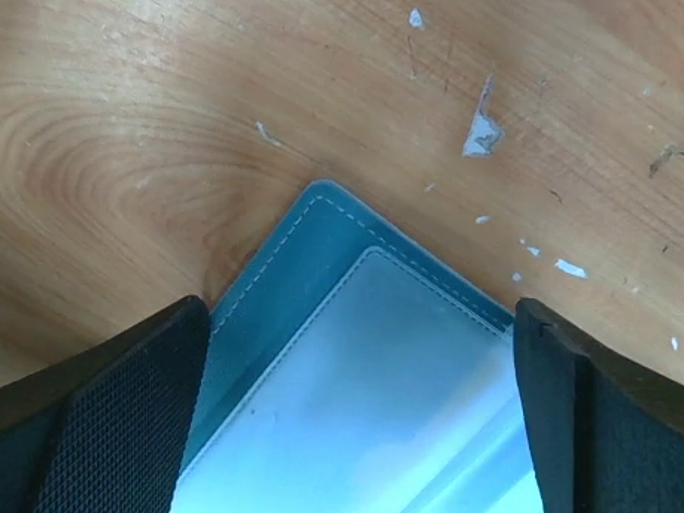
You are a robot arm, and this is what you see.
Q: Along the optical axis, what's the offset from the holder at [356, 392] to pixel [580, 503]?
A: About -0.068 metres.
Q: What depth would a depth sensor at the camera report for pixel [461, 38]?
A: About 0.130 metres.
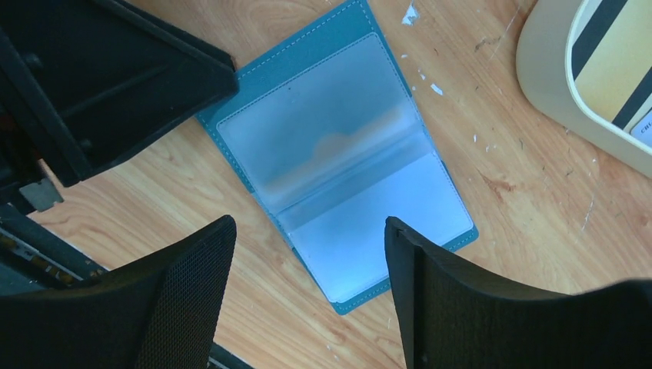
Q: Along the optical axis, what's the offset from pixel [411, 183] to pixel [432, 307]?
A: About -0.105 metres.
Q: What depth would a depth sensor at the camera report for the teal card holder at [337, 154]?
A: About 0.181 metres.
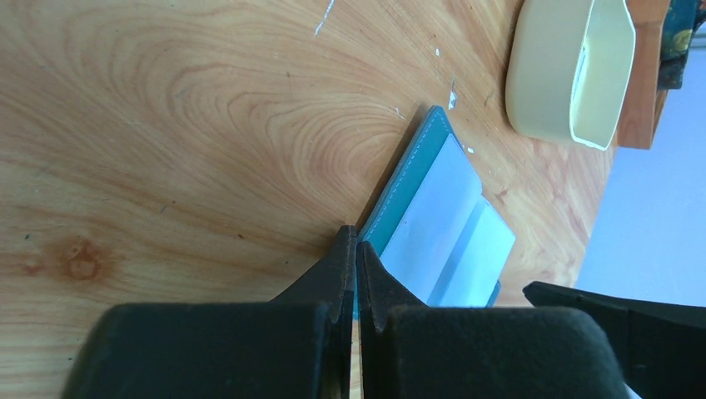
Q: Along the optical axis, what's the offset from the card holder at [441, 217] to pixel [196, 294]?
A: About -0.084 metres.
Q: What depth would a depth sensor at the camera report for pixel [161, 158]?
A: About 0.093 metres.
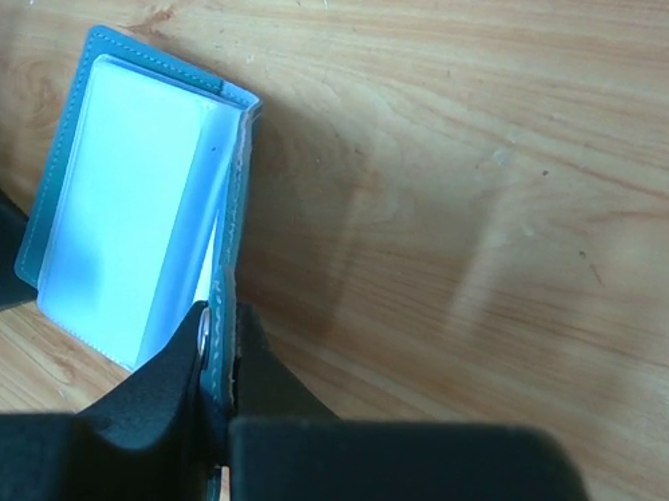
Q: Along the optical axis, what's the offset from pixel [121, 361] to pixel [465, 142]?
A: About -0.030 metres.
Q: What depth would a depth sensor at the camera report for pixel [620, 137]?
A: About 0.145 metres.
